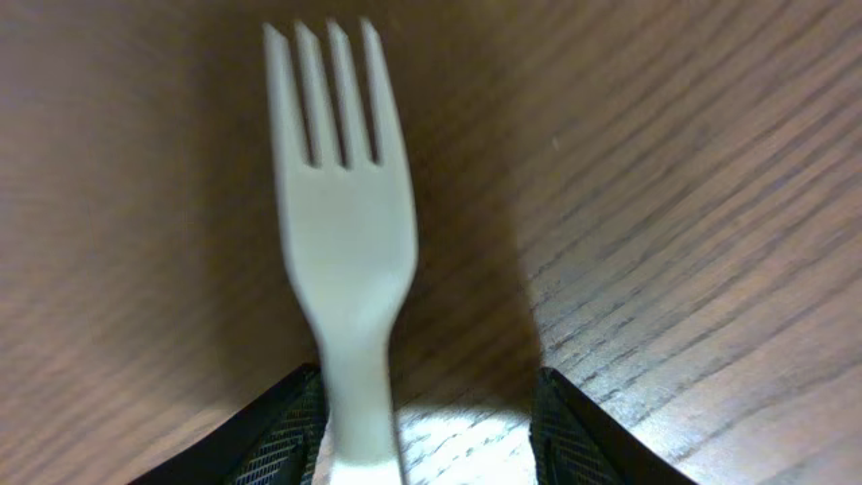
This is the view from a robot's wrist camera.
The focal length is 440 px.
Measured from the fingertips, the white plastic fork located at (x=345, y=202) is 2 inches away.
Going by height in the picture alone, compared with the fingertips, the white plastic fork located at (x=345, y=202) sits higher.
